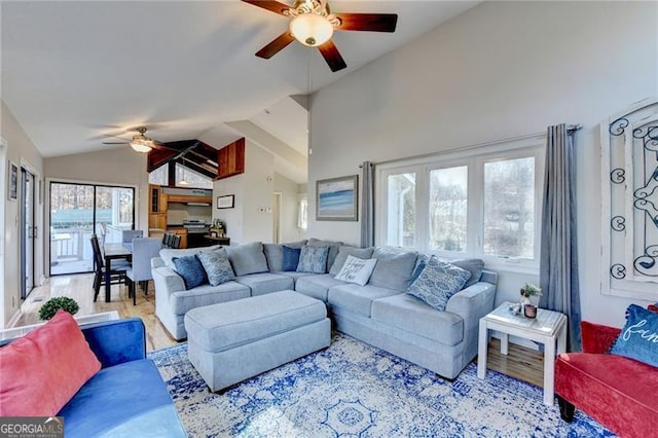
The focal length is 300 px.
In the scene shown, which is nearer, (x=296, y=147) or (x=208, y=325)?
(x=208, y=325)

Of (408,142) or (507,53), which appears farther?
(408,142)

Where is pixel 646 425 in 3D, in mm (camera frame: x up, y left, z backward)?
(-999, -1538, -1451)

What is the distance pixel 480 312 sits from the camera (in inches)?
107

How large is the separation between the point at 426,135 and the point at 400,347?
2511 millimetres

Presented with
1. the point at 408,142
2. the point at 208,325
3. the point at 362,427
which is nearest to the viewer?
the point at 362,427

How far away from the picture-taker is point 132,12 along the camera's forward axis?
2.29 m

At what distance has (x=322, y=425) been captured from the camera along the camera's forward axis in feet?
6.14

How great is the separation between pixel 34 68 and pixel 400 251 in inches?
160

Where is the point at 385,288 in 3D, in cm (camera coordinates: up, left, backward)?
(-78, -63, -338)

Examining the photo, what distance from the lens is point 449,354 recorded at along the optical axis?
239 centimetres

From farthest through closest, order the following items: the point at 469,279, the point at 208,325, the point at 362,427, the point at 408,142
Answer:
1. the point at 408,142
2. the point at 469,279
3. the point at 208,325
4. the point at 362,427

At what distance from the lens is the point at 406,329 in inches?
104

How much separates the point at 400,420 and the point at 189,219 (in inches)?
392

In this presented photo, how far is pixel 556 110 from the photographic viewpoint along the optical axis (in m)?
2.71

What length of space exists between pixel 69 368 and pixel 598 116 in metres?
3.91

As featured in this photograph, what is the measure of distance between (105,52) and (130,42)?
256mm

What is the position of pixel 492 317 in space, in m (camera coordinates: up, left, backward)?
(-0.80, -1.34, -2.44)

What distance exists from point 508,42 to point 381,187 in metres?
2.16

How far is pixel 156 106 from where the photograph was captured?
4.36m

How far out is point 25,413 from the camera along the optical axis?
41.9 inches

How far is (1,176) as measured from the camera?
3.12 metres
